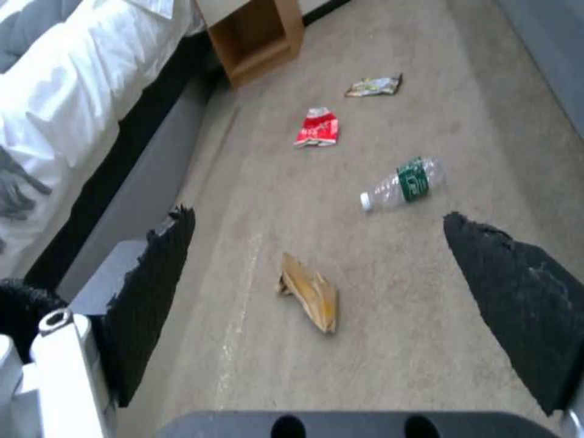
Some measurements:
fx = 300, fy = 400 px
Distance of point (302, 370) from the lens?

56.3 centimetres

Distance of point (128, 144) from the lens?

109.3 centimetres

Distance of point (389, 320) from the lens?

53.9 centimetres

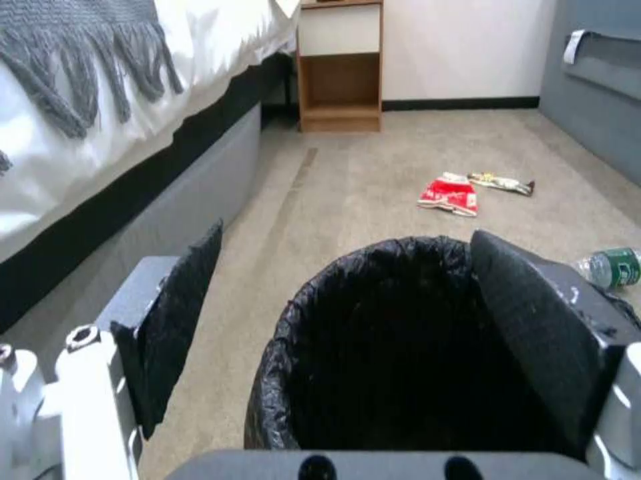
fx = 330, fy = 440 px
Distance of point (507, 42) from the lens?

162.4 centimetres

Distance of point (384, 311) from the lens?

33.0 centimetres

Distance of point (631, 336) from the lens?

7.7 centimetres

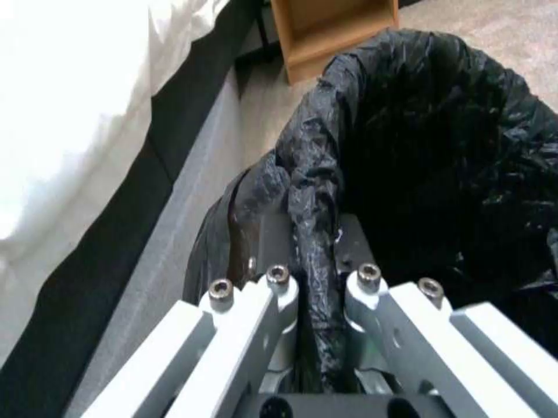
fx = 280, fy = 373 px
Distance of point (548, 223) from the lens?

17.5 centimetres

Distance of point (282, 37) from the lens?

98.9 centimetres

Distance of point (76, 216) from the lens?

26.9 centimetres

